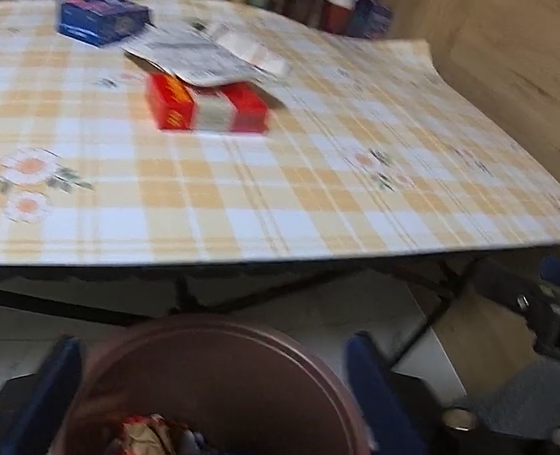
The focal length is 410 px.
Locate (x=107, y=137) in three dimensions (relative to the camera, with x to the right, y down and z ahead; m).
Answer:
(-0.119, -0.064, 0.266)

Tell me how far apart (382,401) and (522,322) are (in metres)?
0.82

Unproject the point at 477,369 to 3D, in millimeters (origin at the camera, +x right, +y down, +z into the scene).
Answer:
(464, 317, 827)

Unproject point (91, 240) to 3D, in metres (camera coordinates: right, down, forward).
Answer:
(-0.095, 0.007, 0.193)

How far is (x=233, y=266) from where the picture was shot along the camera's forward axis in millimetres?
220

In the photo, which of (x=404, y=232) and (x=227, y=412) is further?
(x=227, y=412)

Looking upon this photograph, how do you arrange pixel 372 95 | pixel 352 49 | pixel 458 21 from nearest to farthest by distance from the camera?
pixel 372 95, pixel 352 49, pixel 458 21

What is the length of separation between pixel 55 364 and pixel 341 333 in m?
0.82

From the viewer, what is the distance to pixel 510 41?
0.72 m

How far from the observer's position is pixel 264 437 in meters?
0.42

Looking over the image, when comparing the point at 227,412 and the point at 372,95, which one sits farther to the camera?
the point at 372,95

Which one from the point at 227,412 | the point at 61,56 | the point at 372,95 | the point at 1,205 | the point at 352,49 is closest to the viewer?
the point at 1,205

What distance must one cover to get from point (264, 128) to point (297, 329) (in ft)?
1.86

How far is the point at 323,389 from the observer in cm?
36.2

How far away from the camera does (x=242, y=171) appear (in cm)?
28.5

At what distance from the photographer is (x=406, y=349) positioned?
67.9 cm

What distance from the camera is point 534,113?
0.69 m

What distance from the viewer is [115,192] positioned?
0.744ft

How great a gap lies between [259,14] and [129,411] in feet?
2.20

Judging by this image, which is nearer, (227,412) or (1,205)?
(1,205)

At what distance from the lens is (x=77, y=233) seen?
19.3 centimetres

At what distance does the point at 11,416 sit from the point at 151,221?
16.0 centimetres

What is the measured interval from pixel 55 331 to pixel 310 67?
23.72 inches
